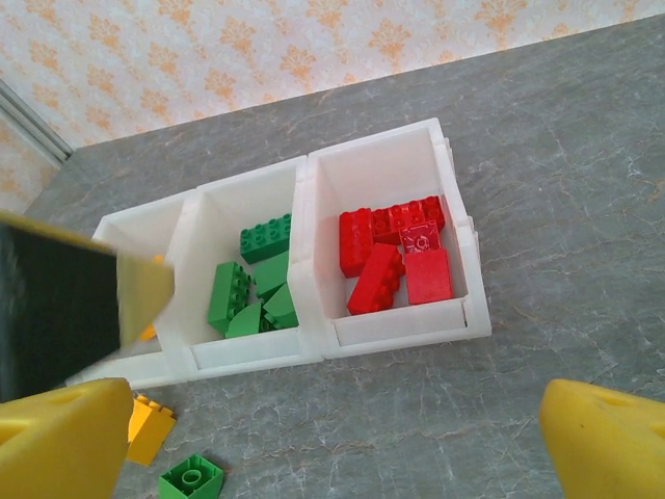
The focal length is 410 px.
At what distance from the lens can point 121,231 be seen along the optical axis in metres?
0.44

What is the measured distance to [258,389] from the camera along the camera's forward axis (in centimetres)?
33.5

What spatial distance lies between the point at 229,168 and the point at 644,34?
51.6cm

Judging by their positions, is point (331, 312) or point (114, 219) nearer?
point (331, 312)

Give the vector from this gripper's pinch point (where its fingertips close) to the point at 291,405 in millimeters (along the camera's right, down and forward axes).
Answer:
(-36, 89, 223)

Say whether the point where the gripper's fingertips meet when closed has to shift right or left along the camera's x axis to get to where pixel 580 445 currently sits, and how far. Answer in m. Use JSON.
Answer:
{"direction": "right", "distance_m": 0.048}

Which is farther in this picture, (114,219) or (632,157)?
(114,219)

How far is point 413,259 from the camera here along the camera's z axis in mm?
306

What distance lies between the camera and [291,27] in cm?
57.0

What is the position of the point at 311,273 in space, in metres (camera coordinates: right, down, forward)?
(-0.018, 0.019, 0.285)

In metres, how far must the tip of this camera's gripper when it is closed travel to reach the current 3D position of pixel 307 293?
0.20

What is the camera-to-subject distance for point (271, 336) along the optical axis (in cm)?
30.7

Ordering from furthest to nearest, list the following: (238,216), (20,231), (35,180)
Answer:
(35,180) > (238,216) > (20,231)

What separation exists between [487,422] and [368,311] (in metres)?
0.11

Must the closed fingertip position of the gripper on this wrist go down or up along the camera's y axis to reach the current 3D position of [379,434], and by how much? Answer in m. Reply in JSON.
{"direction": "down", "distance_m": 0.095}

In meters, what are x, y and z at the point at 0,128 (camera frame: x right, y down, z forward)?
(-0.632, -0.222, 0.757)

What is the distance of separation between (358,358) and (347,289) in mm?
61

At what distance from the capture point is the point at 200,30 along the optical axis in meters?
0.60

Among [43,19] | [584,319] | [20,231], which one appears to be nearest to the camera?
[20,231]

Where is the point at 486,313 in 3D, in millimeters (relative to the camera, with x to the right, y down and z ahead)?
(99, 44, 266)

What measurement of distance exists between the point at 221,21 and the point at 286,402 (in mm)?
534

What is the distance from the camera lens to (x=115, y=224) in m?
0.43

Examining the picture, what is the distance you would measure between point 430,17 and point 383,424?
0.50 meters

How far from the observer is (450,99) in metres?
0.49

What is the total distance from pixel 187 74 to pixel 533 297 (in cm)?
61.7

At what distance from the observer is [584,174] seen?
14.03 inches
